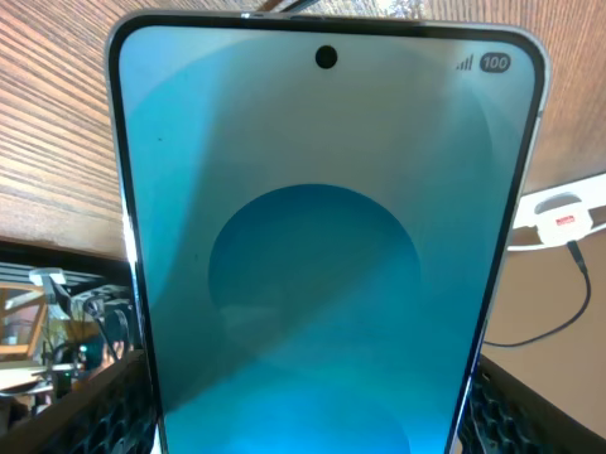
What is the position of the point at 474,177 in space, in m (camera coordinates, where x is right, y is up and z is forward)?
(0.030, 0.009, 0.070)

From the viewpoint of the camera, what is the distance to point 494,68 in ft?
0.210

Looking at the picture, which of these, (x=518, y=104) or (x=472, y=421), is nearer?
(x=518, y=104)

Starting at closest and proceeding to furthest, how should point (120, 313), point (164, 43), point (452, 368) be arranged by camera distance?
point (164, 43), point (452, 368), point (120, 313)

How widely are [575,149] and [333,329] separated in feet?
1.207

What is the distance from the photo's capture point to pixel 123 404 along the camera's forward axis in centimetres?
7.9

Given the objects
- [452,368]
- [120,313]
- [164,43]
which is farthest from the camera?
[120,313]

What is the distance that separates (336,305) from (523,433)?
38mm

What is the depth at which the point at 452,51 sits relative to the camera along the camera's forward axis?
6.4 cm

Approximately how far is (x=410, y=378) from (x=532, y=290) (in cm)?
84.3

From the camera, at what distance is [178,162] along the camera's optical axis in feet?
0.232

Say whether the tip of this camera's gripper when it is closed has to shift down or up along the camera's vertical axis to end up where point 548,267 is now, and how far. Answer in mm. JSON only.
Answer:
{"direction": "down", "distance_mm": 48}

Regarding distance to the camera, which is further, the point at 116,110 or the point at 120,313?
the point at 120,313

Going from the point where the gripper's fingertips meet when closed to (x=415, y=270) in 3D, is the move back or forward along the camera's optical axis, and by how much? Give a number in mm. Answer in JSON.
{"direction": "back", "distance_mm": 18}

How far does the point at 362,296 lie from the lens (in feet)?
0.261

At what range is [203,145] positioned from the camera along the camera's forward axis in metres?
0.070

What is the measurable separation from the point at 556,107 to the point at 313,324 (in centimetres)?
28.0

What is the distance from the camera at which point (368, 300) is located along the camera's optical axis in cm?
8.0

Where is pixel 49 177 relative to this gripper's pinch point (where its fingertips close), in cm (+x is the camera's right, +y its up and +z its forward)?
(-15.9, 6.5, 16.2)

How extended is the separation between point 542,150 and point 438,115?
1.100ft

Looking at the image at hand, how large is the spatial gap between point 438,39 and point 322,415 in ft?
0.254

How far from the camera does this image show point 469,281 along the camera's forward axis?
77 millimetres

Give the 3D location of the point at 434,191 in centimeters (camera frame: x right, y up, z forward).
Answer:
(2.3, 0.6, 7.1)

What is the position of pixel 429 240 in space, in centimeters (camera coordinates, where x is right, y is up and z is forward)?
(2.3, -0.2, 7.5)

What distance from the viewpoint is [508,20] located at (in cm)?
19.2

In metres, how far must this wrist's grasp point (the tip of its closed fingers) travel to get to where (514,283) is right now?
0.846
